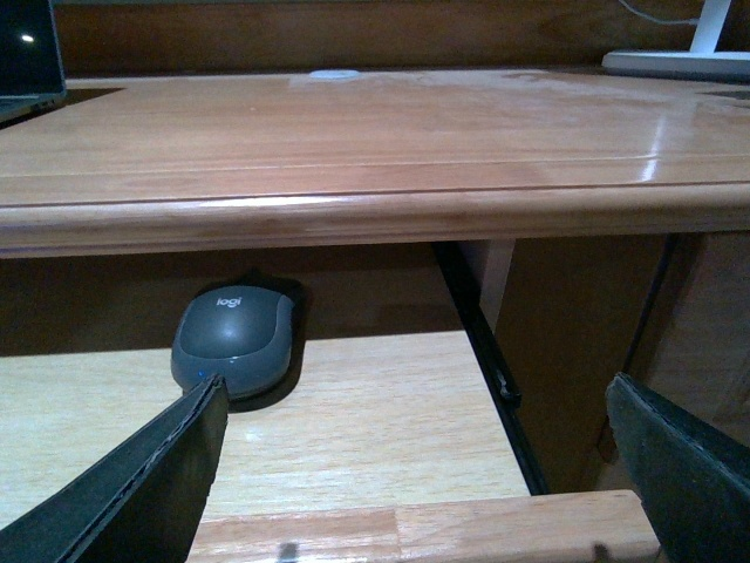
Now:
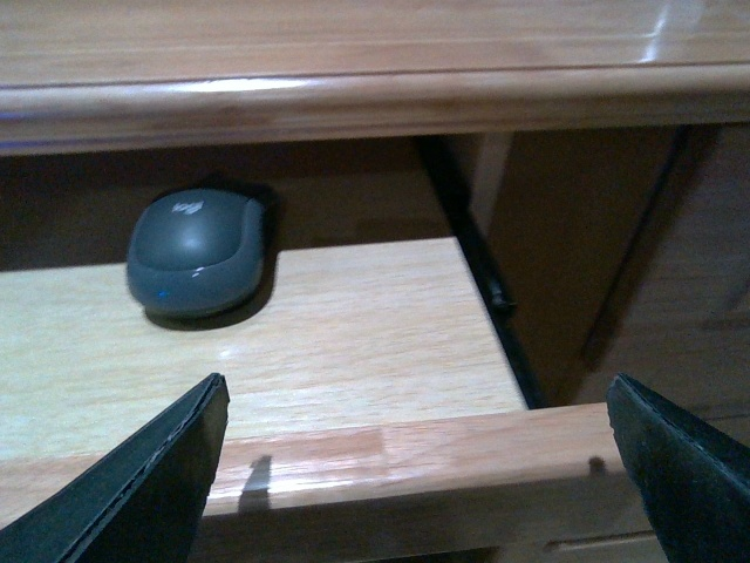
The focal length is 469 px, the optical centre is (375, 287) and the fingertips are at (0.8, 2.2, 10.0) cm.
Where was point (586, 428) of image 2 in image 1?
[584, 515]
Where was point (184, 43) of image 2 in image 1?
[234, 164]
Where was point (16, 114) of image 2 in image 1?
[95, 224]
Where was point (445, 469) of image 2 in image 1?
[453, 550]
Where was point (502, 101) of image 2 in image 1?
[504, 215]
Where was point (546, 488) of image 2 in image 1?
out of view
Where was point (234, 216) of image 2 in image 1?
[268, 310]
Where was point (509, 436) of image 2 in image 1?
[512, 520]
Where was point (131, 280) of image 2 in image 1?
[174, 365]
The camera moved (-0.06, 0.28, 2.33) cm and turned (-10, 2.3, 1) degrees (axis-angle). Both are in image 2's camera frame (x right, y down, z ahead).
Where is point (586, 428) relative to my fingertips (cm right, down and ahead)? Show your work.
Same point in image 1: (584, 515)
Lens distortion: small
Without the rotation = (584, 515) rotated by (10, -2.3, -1) degrees = (552, 415)
Shift in x = 552 - 586 = -34 px
Pixels from centre = 552 - 375 = 177 px
Depth = (focal length * move right - pixels from centre * move ahead) / shift = (469 * (-0.06) - 177 * 2.33) / (-34) = (-28.14 - 412.41) / (-34) = -440.55 / (-34) = 13.0 cm
Right of the camera = (x - centre x) * depth / focal length = (586 - 375) * 13.0 / 469 = 5.8 cm
Down from the camera = (y - centre y) * depth / focal length = (428 - 287) * 13.0 / 469 = 3.9 cm
From the fingertips = (right, down, depth) - fingertips = (5.8, 3.9, 13.0) - (0.8, 2.2, 10.0) = (5.0, 1.7, 3.0) cm
Between the fingers? no
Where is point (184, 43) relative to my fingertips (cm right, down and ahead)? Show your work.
Same point in image 1: (234, 164)
Lens distortion: small
Without the rotation = (234, 164) rotated by (10, -2.3, -1) degrees = (200, 72)
Shift in y = 72 - 43 = 29 px
Pixels from centre = 72 - 287 = -215 px
Depth = (focal length * move down - pixels from centre * move ahead) / shift = (469 * 0.28 - (-215) * 2.33) / 29 = (131.32 - (-500.95)) / 29 = 632.27 / 29 = 21.8 cm
Right of the camera ~ -9.0 cm
Down from the camera ~ -11.5 cm
From the fingertips = (right, down, depth) - fingertips = (-9.0, -11.5, 21.8) - (0.8, 2.2, 10.0) = (-9.8, -13.7, 11.8) cm
Between the fingers? no
